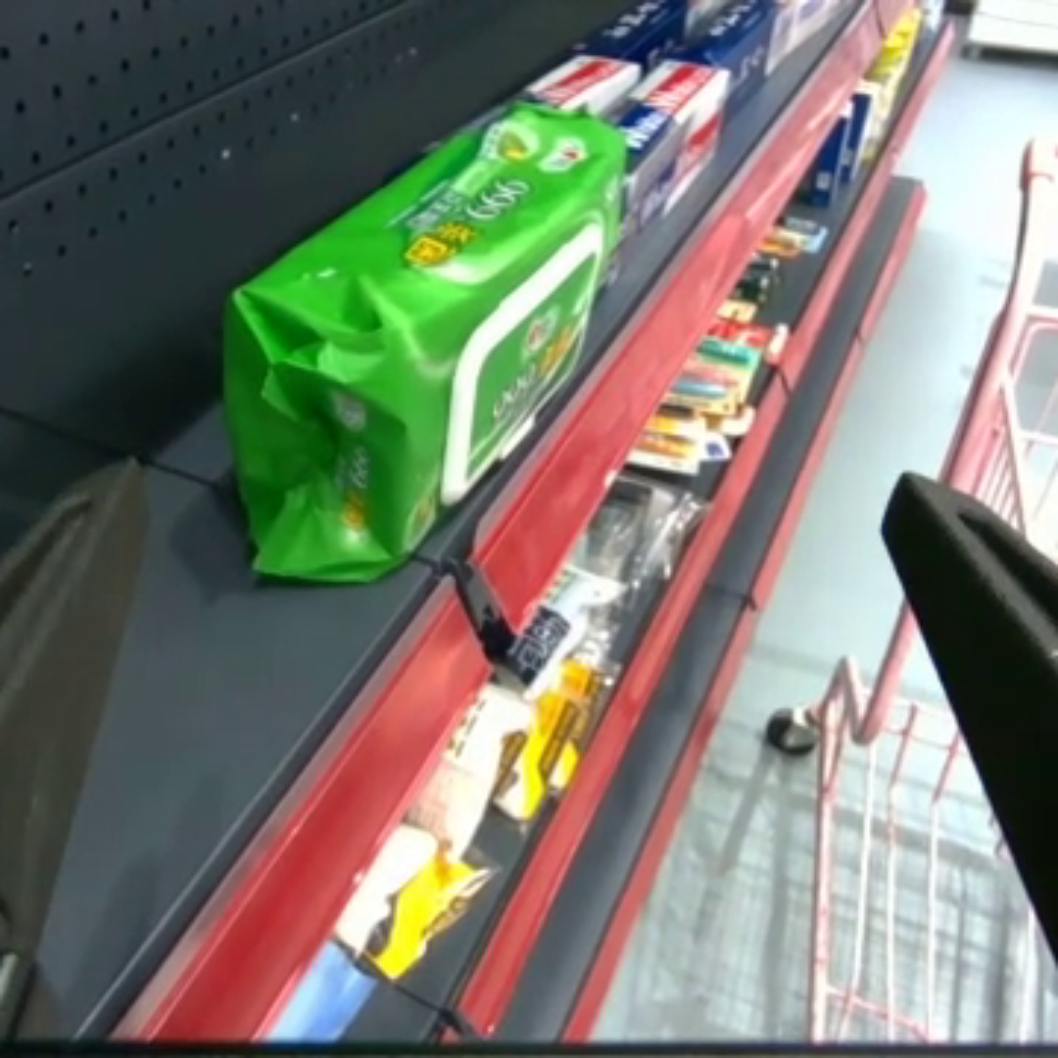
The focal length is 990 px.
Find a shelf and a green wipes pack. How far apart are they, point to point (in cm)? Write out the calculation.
Shelf: pixel (295, 662), depth ~ 32.6 cm
Green wipes pack: pixel (427, 324), depth ~ 29.4 cm
Difference in the image plane ~ 11.4 cm
Depth difference = 32.6 - 29.4 = 3.2 cm
Distance = sqrt(difference in the image plane**2 + depth difference**2) = sqrt(11.4**2 + 3.2**2) = 11.8 cm
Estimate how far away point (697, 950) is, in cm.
117.0
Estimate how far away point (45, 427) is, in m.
0.426
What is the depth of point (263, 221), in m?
0.590
